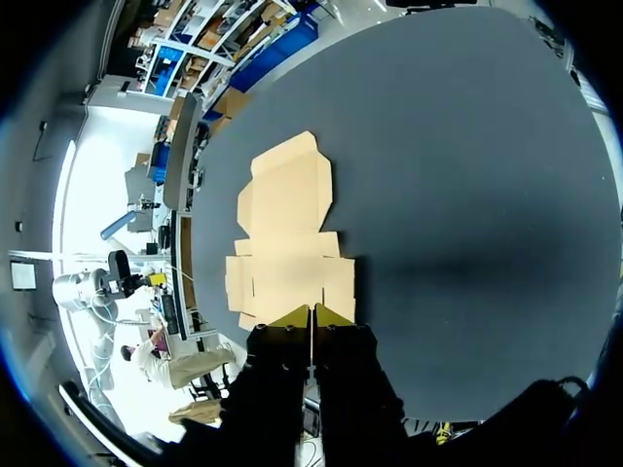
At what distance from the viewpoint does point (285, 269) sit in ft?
1.181

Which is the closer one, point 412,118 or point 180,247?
point 412,118

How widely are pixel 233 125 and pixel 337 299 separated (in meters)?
0.598

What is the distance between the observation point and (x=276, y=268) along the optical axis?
0.376 metres

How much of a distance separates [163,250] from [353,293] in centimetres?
167.7

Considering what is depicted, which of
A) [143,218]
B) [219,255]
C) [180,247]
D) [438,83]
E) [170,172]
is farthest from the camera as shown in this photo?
[143,218]

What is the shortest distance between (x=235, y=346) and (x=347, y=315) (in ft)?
7.698

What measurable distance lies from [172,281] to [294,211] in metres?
1.308

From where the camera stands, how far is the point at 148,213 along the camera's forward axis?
2276 millimetres

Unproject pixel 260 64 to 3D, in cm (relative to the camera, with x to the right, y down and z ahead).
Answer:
(-59.7, -189.4, 165.6)

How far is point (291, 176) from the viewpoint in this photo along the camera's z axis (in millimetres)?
359

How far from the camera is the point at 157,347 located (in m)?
2.051

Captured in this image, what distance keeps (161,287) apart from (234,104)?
1.766 metres

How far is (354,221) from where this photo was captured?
0.274 meters

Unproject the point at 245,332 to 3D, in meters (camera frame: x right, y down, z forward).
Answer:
(-0.170, 0.246, 0.453)

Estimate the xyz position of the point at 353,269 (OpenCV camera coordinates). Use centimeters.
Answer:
(5.2, 4.7, 26.3)

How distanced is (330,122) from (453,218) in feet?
0.791

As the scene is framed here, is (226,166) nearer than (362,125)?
No

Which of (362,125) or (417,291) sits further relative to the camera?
(362,125)

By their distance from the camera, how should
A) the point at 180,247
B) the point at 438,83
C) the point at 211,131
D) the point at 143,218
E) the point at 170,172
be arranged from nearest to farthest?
the point at 438,83 → the point at 180,247 → the point at 170,172 → the point at 211,131 → the point at 143,218

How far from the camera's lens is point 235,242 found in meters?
0.458

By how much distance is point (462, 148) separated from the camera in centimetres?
17.7

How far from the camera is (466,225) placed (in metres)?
0.179
